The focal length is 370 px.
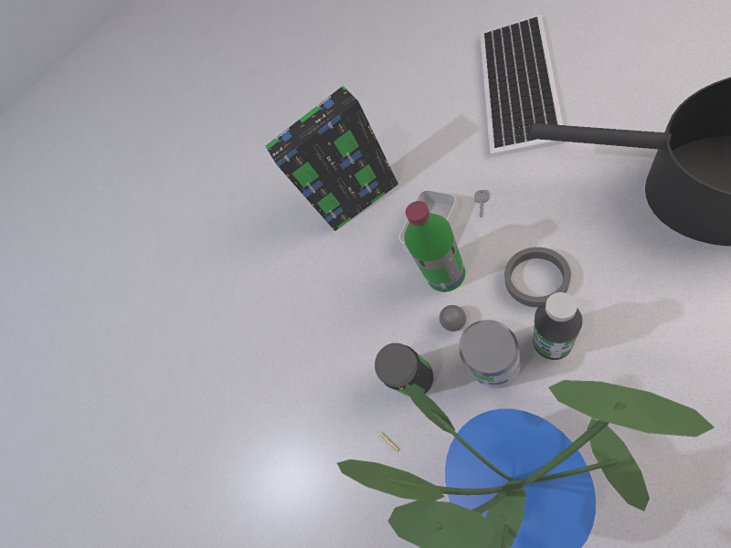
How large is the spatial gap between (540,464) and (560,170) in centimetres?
49.4

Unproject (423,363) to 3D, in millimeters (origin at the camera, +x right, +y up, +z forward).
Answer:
(84, -130, 528)

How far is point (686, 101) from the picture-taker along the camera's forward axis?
495mm

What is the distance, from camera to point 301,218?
83.6 cm

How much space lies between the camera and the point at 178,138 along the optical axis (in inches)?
46.97

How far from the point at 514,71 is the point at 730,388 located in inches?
25.80

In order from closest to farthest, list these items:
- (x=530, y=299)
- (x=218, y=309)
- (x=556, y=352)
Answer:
1. (x=556, y=352)
2. (x=530, y=299)
3. (x=218, y=309)

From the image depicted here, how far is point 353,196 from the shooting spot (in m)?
0.73

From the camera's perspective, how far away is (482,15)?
2.915 ft

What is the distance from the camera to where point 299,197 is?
868 mm

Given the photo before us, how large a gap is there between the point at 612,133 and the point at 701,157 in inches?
7.42

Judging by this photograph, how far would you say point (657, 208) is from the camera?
547mm

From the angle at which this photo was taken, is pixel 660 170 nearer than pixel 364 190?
Yes

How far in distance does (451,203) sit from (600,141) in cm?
25.0

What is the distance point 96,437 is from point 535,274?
956mm

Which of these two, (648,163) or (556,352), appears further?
(648,163)

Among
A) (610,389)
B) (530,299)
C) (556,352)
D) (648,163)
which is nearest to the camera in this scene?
(610,389)

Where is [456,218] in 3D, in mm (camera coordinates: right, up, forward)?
(170, 103, 683)

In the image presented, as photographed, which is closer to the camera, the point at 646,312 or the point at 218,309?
the point at 646,312

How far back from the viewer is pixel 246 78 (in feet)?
3.90

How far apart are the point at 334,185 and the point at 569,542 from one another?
0.60 m

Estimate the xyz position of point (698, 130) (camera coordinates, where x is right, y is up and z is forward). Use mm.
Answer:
(510, 220, 559)

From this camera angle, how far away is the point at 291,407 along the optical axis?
0.65 metres
